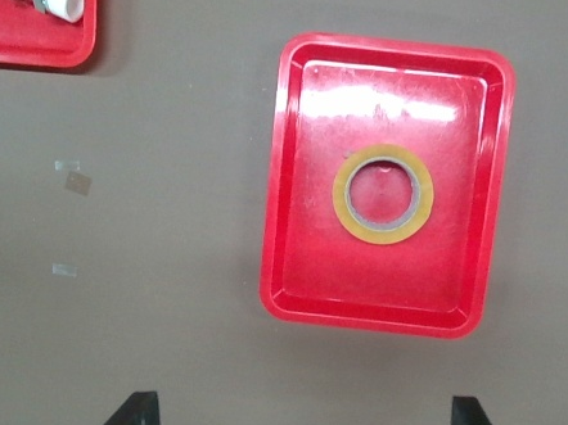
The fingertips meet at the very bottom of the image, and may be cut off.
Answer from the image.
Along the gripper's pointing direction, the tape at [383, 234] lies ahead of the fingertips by 40cm.
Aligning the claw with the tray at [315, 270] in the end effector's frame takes 2cm to the left and 5cm down.
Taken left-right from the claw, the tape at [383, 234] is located 6cm to the right.
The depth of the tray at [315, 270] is 61cm.
